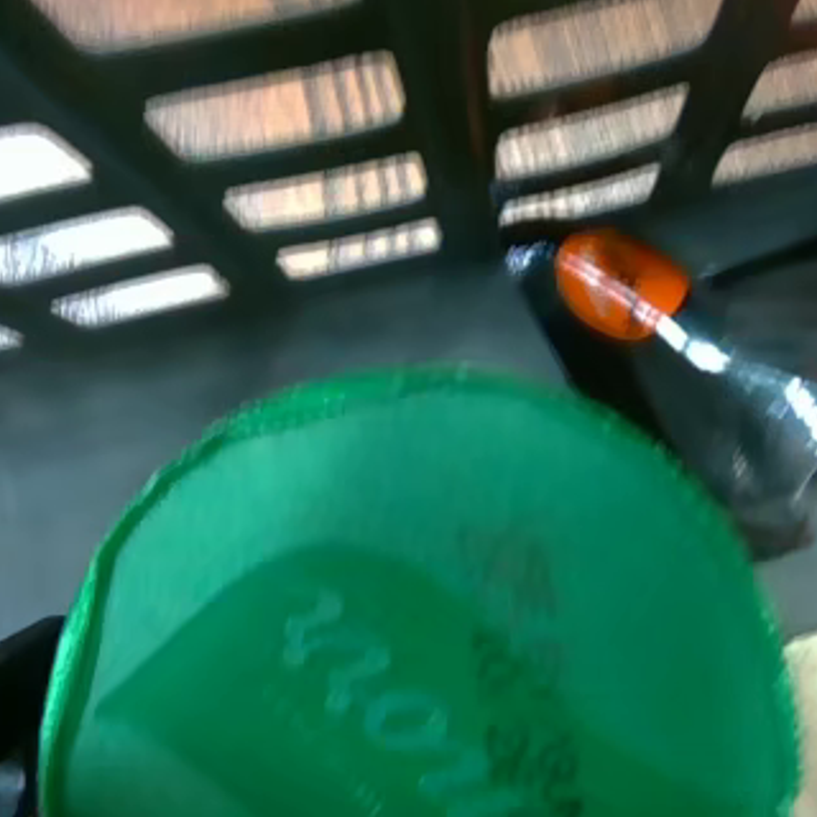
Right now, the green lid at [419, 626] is 0.031 meters from the gripper tips.
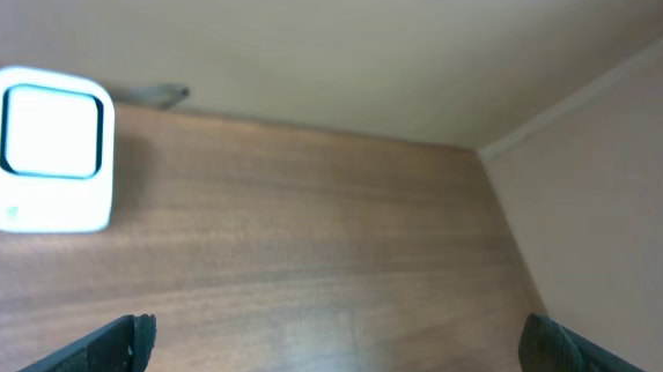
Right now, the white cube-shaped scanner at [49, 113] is 0.349 meters from the gripper tips.
